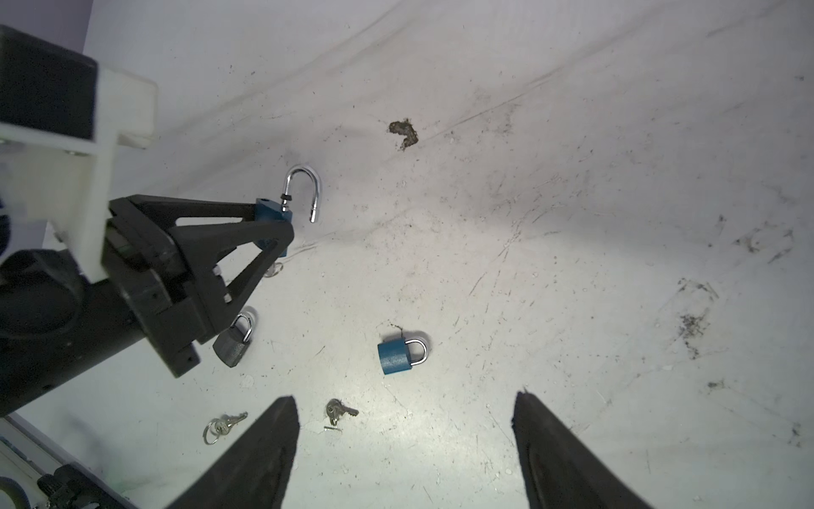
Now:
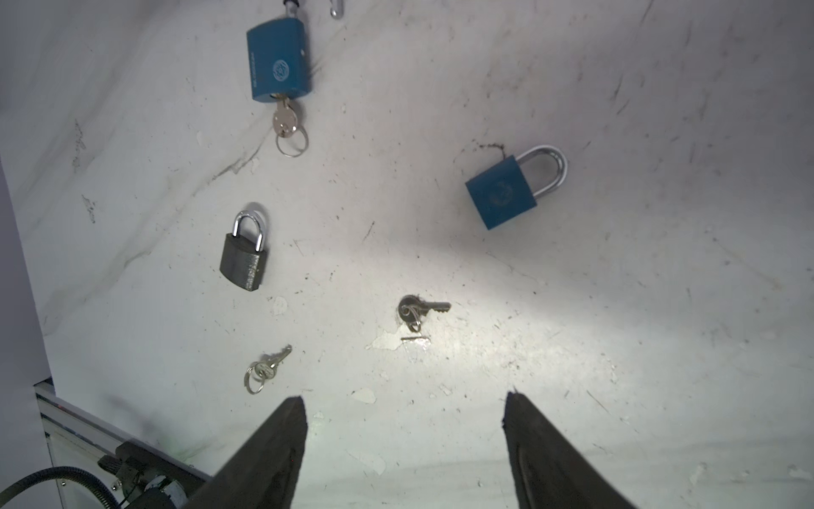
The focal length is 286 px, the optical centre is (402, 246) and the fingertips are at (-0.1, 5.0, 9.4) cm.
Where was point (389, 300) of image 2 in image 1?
[322, 399]
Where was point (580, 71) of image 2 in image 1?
[442, 306]
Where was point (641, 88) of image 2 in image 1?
[466, 325]
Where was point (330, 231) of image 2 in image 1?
[296, 342]
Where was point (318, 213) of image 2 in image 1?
[291, 328]
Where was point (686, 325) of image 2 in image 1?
[474, 457]
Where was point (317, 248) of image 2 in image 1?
[285, 350]
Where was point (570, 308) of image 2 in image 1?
[422, 431]
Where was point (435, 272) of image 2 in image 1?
[353, 389]
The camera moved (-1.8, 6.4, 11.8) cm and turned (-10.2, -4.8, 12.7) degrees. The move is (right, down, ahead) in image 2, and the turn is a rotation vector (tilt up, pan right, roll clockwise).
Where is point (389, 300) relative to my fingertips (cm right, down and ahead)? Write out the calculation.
Same point in image 1: (322, 399)
Lens distortion: small, but non-square pixels can throw off triangulation
Estimated depth ≈ 17.3 cm
Right of the camera ≈ -0.8 cm
Down from the camera ≈ 3.1 cm
Offset = (right, down, depth) - fingertips = (-0.8, 3.1, 17.3) - (-0.1, 5.0, 9.4) = (-0.7, -1.9, 7.9) cm
Would the fingertips close on that exact spot? no
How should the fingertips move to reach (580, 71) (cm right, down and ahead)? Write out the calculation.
Same point in image 1: (442, 306)
Lens distortion: small, but non-square pixels can throw off triangulation
Estimated depth ≈ 12.2 cm
Right of the camera ≈ 7.6 cm
Down from the camera ≈ -7.0 cm
Offset = (right, down, depth) - fingertips = (7.6, -7.0, 12.2) - (-0.1, 5.0, 9.4) = (7.7, -12.0, 2.8) cm
Would the fingertips close on that exact spot? no
